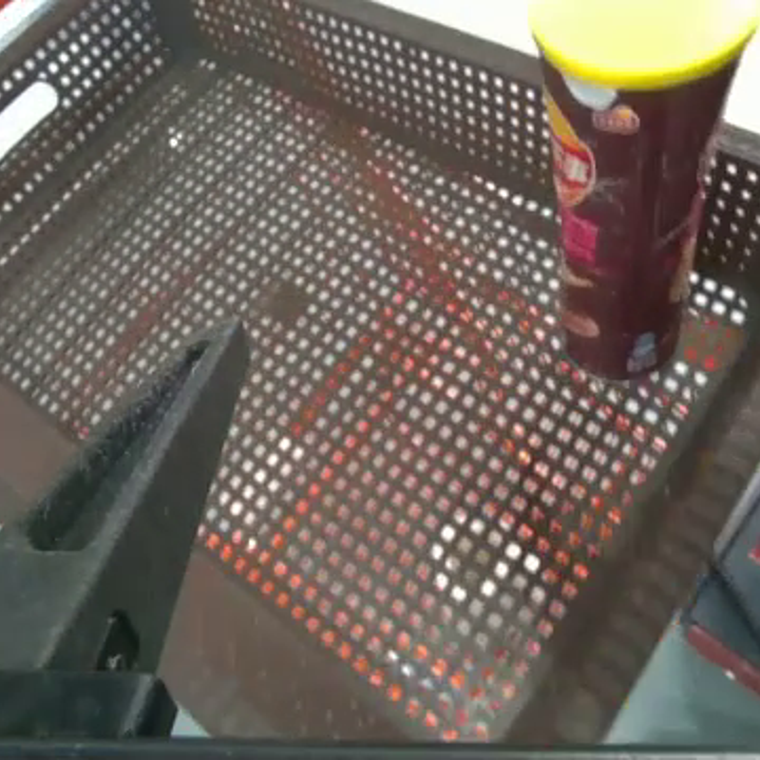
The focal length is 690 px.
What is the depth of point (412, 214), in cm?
44.4
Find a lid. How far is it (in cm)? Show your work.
Position in the image: (621, 43)
Endpoints: (539, 45), (744, 45)
Apparent size = 744 − 539 = 205 px
Physical size ≈ 5.5 cm
Depth = focal length × physical size / apparent size = 690 × 5.5 / 205 = 18.5 cm
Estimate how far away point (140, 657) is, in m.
0.09
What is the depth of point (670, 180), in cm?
22.2
